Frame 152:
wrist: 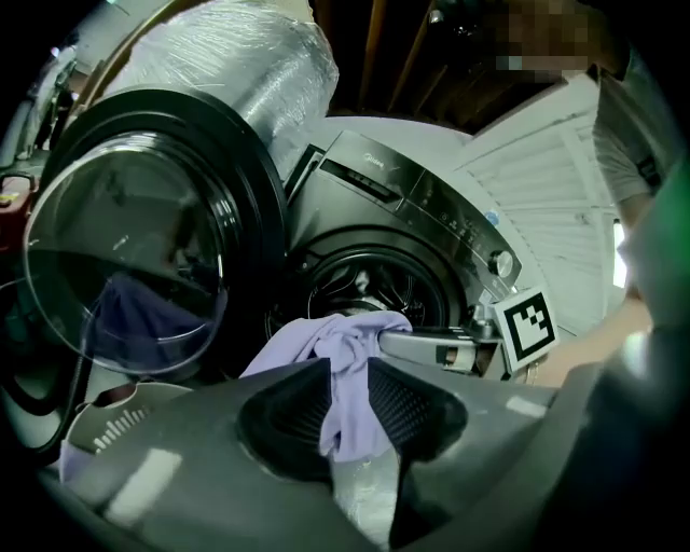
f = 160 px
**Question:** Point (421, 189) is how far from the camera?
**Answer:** 29.3cm.

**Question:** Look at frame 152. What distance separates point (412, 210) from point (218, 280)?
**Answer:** 33.9cm.

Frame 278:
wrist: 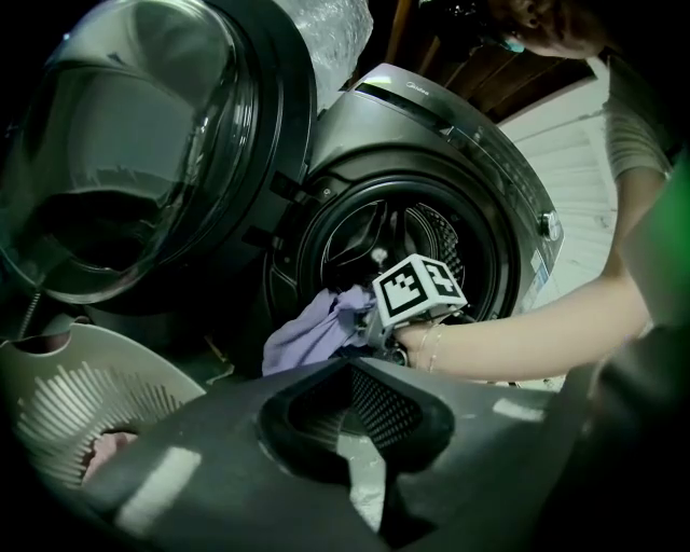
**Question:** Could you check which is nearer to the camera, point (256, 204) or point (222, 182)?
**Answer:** Point (222, 182).

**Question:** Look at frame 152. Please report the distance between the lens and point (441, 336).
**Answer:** 14.5cm.

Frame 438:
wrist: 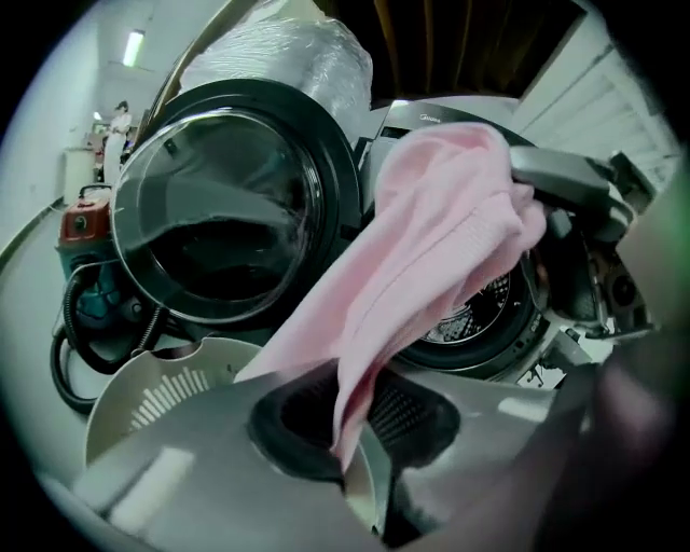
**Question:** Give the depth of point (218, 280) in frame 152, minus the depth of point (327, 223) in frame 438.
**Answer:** -11.6cm.

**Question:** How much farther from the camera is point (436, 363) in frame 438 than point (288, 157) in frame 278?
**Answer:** 17.8cm.

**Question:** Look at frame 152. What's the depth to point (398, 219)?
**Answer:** 30.3cm.

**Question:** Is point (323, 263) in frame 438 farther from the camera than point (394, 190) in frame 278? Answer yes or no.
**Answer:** Yes.

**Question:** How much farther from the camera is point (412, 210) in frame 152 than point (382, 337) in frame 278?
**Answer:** 12.0cm.

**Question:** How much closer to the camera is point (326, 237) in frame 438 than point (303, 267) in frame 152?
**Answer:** 6.6cm.

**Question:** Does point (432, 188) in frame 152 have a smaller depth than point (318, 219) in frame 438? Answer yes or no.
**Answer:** No.

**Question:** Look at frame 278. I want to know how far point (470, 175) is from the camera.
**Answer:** 20.3cm.

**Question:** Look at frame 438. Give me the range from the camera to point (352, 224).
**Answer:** 29.4cm.

